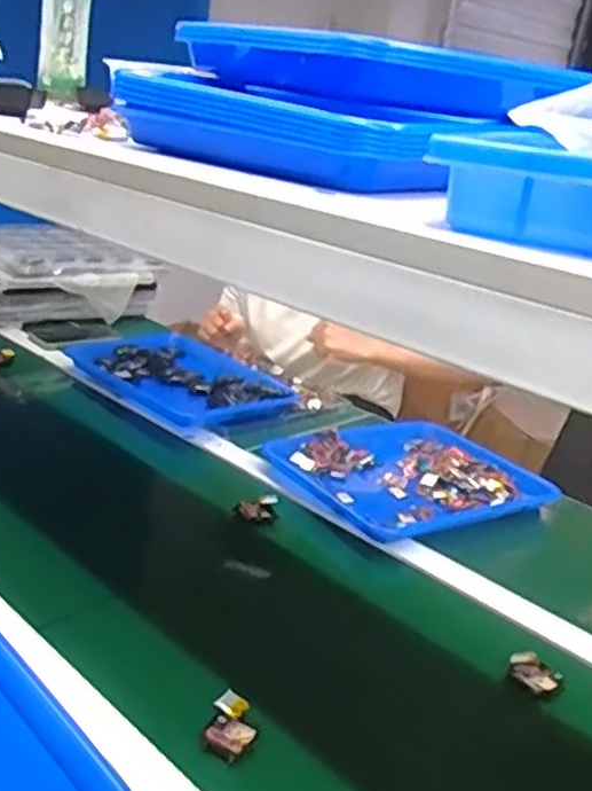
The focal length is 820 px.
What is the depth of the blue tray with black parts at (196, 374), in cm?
131.6
